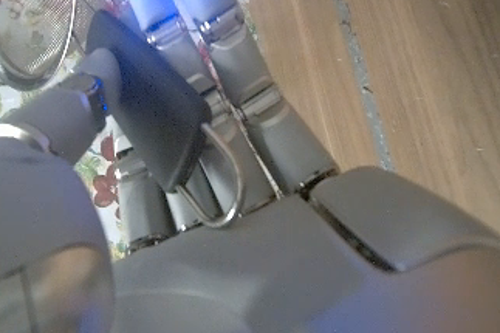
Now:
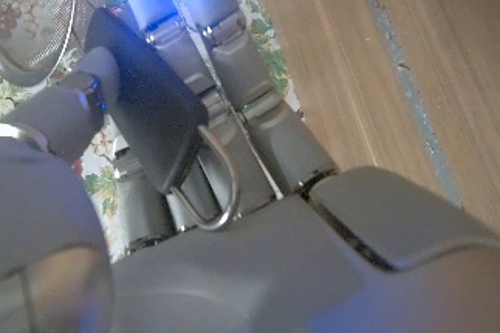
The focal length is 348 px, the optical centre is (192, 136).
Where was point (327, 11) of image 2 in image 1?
[306, 28]
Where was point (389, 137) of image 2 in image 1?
[351, 151]
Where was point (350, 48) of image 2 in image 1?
[324, 66]
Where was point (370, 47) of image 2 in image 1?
[341, 67]
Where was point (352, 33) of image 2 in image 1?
[326, 52]
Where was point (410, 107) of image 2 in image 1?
[371, 127]
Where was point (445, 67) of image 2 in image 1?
[401, 96]
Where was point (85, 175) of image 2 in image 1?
hidden
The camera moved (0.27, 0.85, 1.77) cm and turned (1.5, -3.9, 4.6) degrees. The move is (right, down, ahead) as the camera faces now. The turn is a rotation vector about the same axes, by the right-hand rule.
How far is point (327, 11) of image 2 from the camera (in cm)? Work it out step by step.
Same point in image 1: (306, 28)
Lens distortion: small, but non-square pixels can throw off triangulation
Depth by eye: about 37.0 cm
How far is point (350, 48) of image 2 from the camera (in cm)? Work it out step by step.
Same point in image 1: (324, 66)
Lens distortion: small, but non-square pixels can throw off triangulation
Depth by eye: about 34.4 cm
